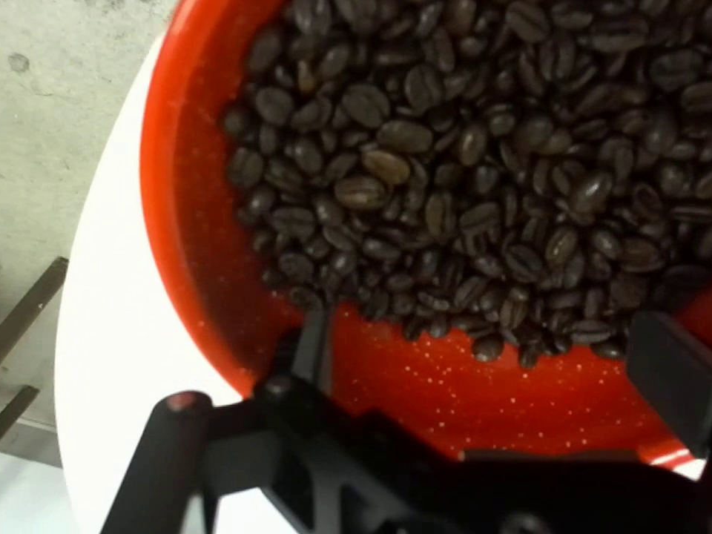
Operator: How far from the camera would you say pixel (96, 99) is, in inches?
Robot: around 38.2 in
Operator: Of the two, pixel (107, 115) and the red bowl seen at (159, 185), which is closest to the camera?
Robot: the red bowl seen at (159, 185)
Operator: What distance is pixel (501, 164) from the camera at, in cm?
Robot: around 15.1 cm
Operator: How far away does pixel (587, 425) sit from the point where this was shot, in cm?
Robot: around 16.7 cm
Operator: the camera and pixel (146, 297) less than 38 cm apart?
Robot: yes
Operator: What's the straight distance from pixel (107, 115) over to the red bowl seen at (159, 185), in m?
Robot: around 0.974 m
